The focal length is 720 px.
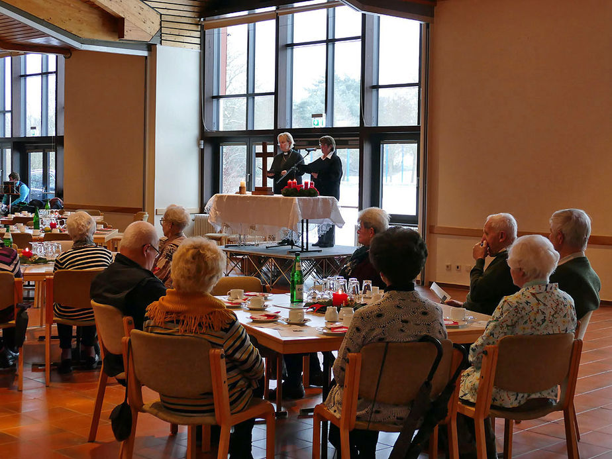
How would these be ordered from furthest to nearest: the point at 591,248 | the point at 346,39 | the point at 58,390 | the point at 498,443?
the point at 346,39
the point at 591,248
the point at 58,390
the point at 498,443

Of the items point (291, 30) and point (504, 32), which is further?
point (291, 30)

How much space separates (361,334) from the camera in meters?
2.83

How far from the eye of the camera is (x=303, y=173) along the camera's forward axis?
10.5 m

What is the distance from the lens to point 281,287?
32.4ft

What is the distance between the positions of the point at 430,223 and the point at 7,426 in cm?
748

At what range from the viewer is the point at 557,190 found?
9391 millimetres

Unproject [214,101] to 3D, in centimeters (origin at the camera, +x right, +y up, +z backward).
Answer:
(-180, 253, -1410)

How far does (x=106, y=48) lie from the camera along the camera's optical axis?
12695 millimetres

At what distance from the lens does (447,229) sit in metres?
10.4

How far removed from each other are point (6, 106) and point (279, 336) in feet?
55.1

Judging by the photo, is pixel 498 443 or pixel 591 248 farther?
pixel 591 248

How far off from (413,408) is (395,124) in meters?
8.94

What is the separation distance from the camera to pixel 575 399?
200 inches

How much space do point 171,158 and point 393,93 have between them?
458cm

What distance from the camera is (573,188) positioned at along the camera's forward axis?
9.26m

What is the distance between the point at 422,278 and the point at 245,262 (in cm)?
268

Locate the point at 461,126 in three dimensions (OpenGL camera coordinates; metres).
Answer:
(2.22, 1.47, -10.24)

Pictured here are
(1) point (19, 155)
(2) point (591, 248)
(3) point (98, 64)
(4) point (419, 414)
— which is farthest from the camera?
(1) point (19, 155)

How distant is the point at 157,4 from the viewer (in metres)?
13.1

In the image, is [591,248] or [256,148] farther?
[256,148]

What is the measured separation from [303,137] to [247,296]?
8265 millimetres

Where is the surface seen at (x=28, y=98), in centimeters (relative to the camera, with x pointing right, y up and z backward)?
(-679, 320, -1752)
